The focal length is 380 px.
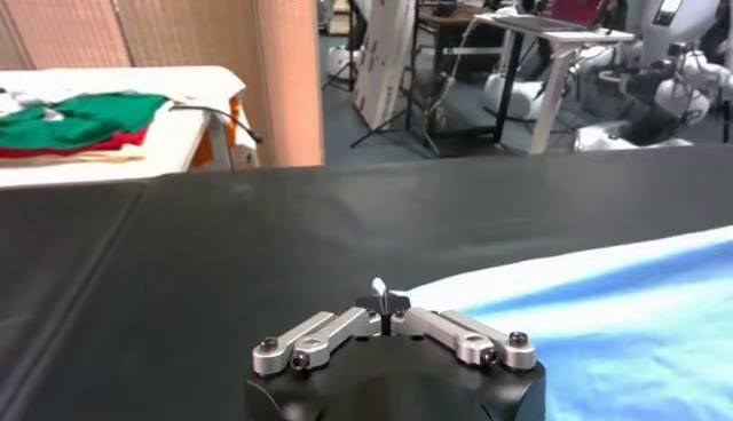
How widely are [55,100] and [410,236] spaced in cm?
59.1

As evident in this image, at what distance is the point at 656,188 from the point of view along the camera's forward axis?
0.485 meters

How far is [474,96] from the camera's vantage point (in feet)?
10.921

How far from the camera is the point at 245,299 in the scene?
0.321 m

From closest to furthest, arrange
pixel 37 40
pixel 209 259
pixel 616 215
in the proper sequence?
pixel 209 259
pixel 616 215
pixel 37 40

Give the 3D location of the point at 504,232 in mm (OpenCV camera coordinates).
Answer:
(148, 23, 403)

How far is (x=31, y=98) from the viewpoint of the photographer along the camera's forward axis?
56.6 cm

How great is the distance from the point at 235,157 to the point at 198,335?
0.867 meters

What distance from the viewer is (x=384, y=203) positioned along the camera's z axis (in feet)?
1.455

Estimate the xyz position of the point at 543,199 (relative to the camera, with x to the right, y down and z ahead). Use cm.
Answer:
(21.5, -1.5, 45.7)

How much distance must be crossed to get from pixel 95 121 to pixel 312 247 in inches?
14.83

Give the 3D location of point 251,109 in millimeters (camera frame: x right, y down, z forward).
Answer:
(-539, -478, 1747)

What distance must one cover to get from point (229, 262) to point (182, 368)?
0.362 ft

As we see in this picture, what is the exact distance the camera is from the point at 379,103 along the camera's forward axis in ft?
8.217

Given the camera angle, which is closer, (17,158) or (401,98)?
(17,158)

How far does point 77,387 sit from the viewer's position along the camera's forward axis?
0.834 ft

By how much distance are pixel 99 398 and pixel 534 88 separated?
283.1cm

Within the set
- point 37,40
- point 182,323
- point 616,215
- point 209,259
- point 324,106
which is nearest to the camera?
point 182,323

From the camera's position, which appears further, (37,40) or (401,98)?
(401,98)

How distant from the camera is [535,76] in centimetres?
285.2

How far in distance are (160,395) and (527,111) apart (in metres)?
2.980

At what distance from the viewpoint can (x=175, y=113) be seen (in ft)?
2.189

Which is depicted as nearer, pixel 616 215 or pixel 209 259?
pixel 209 259
